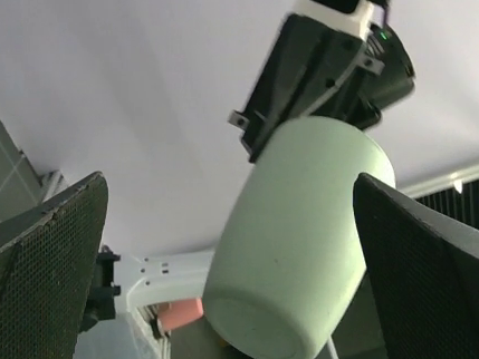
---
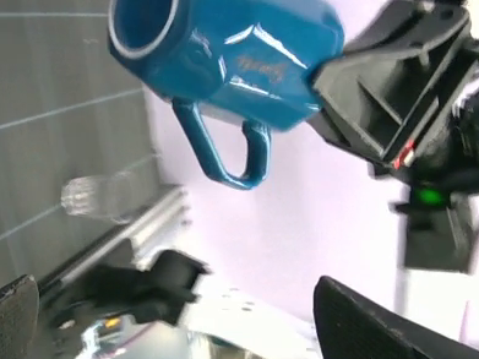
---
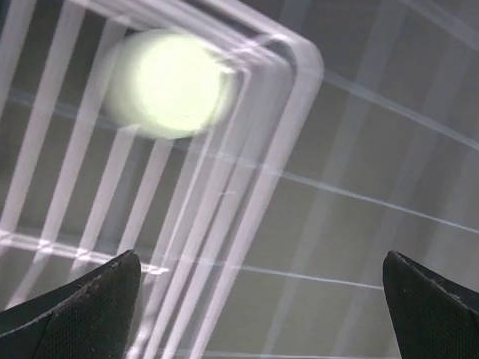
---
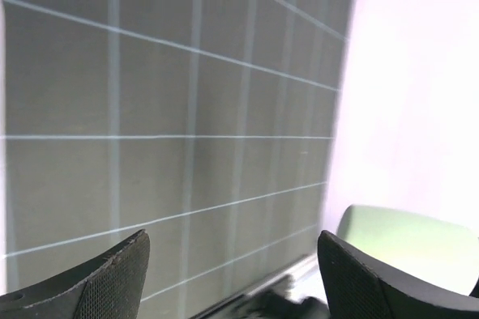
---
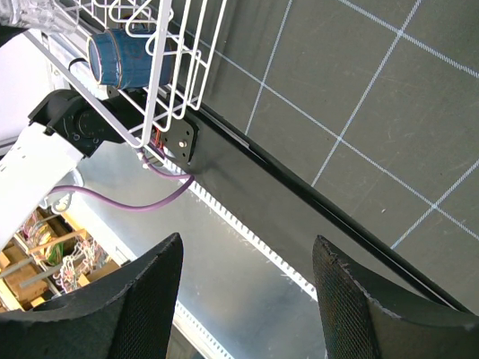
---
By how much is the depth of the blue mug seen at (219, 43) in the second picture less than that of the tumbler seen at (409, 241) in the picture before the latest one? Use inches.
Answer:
2.5 inches
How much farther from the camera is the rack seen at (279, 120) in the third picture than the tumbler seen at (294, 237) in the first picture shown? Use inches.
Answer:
8.3 inches
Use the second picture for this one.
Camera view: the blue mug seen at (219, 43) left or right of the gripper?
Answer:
right
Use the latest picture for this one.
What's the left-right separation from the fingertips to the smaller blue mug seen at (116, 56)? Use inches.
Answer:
5.7 inches left
